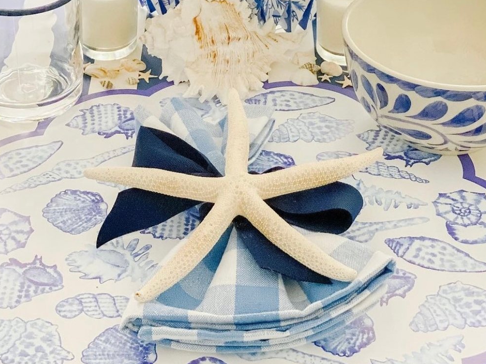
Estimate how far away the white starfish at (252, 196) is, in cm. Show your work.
Edge pixels: (89, 168), (364, 168)
True size ≈ 21.4 cm
Size in pixels = 364 − 89 = 275 px
Focal length ≈ 780 px
Distance = focal length × true size ÷ size in pixels = 780 × 21.4 ÷ 275 = 60.7 cm
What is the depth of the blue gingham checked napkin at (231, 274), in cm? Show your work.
Edge pixels: (129, 301), (375, 301)
True size ≈ 17.3 cm
Size in pixels = 375 − 129 = 246 px
Distance = focal length × true size ÷ size in pixels = 780 × 17.3 ÷ 246 = 54.9 cm
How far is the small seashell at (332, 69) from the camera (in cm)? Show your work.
Edge pixels: (319, 66), (342, 72)
True size ≈ 2.5 cm
Size in pixels = √((342 − 319)² + (72 − 66)²) = 24 px
Distance = focal length × true size ÷ size in pixels = 780 × 2.5 ÷ 24 = 81.2 cm
